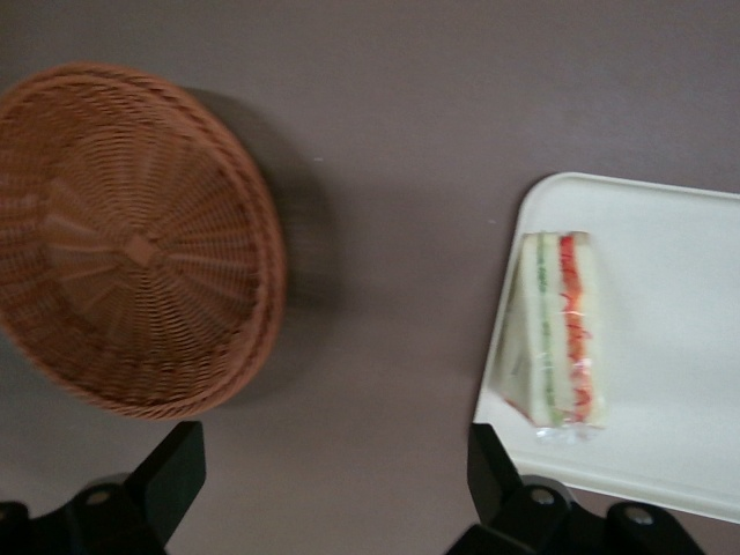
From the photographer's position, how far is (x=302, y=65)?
345 mm

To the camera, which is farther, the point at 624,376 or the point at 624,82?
the point at 624,376

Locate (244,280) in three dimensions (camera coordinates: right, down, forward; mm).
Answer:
(-111, -3, 388)

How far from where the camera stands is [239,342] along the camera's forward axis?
388 millimetres

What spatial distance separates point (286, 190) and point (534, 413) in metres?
0.26

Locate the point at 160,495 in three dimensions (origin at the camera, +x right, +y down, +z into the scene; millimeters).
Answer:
(-56, 55, 116)

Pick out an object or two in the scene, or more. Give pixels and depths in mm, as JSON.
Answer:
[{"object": "bare basket", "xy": [127, 236], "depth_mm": 398}, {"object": "tray", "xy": [682, 335], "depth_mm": 353}]

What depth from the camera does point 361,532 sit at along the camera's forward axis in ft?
1.52

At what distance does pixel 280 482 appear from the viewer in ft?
1.52

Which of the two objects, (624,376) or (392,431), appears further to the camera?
(392,431)

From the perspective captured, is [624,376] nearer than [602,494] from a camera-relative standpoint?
Yes

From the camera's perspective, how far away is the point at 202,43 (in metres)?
0.35

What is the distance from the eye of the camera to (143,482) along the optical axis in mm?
112

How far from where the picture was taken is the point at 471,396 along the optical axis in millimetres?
399

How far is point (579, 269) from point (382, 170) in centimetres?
17.1

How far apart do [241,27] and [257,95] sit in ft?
0.17

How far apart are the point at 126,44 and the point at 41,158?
0.12 meters

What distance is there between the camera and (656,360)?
361 millimetres
